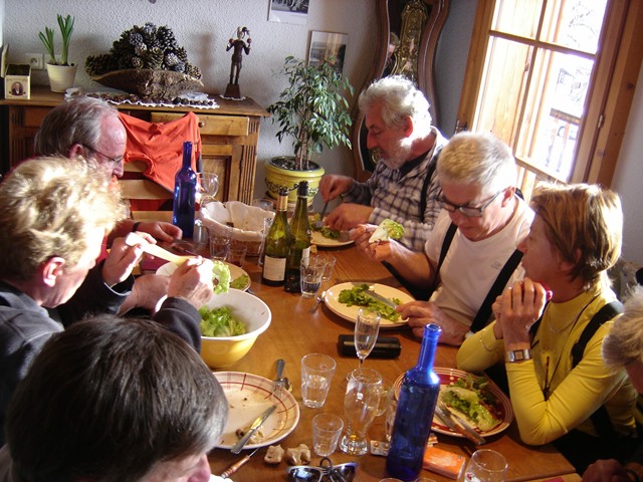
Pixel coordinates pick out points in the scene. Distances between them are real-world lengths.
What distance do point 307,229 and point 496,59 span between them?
2179 millimetres

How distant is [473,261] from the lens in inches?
88.8

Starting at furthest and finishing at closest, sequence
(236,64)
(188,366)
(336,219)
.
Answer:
(236,64) > (336,219) > (188,366)

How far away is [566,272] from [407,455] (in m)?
0.70

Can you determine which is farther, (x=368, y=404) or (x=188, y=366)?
(x=368, y=404)

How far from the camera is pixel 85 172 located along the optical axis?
1415 millimetres

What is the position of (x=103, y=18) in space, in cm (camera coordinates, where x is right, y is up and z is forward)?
(-133, 136, 398)

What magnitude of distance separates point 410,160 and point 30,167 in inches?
74.2

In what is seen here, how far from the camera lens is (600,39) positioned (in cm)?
284

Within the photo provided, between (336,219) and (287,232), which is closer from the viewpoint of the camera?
(287,232)

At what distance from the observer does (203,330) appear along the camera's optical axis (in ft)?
5.48

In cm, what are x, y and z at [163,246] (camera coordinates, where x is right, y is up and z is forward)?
(-56, -2, 231)

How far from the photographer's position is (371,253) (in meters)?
2.36

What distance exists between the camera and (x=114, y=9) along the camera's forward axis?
13.1 feet

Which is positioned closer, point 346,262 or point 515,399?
point 515,399

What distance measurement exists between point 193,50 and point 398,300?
277cm

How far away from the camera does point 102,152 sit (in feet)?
7.41

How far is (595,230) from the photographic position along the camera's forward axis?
168 cm

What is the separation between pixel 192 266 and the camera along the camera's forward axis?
163 cm

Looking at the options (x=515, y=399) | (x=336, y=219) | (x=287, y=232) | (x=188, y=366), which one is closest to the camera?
(x=188, y=366)

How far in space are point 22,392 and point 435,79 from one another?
4.18 m

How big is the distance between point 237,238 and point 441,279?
755mm

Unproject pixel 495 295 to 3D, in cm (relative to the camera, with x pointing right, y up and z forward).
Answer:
(58, -18, 215)
